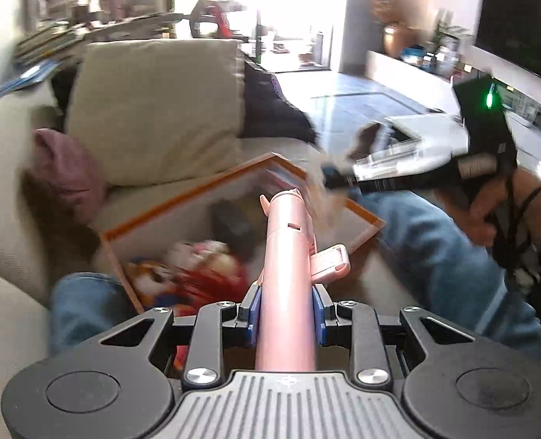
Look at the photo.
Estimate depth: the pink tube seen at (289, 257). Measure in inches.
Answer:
5.7 inches, roughly.
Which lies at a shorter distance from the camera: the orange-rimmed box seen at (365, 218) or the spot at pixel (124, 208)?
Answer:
Closer: the orange-rimmed box seen at (365, 218)
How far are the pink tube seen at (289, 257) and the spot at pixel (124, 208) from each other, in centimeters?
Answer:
Estimated: 47.8 centimeters.
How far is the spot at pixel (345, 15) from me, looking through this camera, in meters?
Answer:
It's 2.202 meters away.
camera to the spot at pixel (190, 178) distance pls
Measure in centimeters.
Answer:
It's about 57.5 centimeters away.
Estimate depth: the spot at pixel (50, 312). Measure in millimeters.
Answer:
About 289 millimeters from the camera.
